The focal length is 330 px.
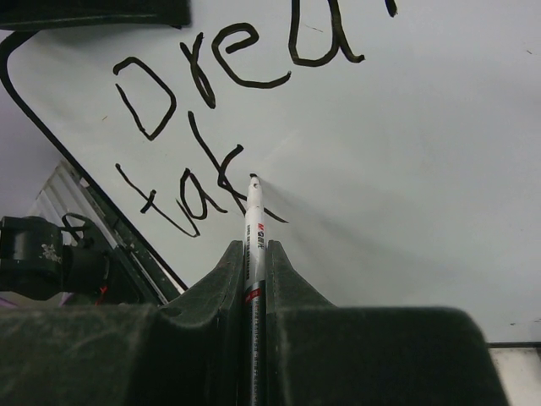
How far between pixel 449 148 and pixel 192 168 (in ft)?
0.46

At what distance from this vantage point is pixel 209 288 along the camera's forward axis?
3.60 inches

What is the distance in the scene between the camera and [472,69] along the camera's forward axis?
0.13m

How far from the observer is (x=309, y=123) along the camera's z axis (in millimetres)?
165

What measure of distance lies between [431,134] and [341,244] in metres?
0.09

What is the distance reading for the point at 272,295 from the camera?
0.292 feet

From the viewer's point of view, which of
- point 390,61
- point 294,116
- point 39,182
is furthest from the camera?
point 39,182

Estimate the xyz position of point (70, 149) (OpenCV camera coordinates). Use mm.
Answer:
(-129, -36, 210)

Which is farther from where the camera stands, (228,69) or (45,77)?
(45,77)

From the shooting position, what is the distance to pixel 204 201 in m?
0.21

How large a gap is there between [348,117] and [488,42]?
60 millimetres

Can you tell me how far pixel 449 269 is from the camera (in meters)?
0.20

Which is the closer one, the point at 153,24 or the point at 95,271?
the point at 153,24

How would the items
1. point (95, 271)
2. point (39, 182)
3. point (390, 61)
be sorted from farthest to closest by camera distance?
point (39, 182) > point (95, 271) > point (390, 61)

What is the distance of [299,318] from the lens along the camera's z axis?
35mm

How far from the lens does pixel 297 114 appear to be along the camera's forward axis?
0.536 feet

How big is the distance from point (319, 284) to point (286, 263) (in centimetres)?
13.1

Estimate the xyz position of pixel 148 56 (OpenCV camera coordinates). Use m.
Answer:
(-0.061, -0.073, 0.162)

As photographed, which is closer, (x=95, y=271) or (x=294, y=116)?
(x=294, y=116)

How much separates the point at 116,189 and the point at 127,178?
1.6 cm

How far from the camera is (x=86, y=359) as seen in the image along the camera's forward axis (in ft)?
0.10

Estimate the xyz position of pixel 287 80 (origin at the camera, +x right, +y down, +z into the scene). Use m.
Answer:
(0.007, -0.058, 0.154)

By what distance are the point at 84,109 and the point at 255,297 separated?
157 millimetres
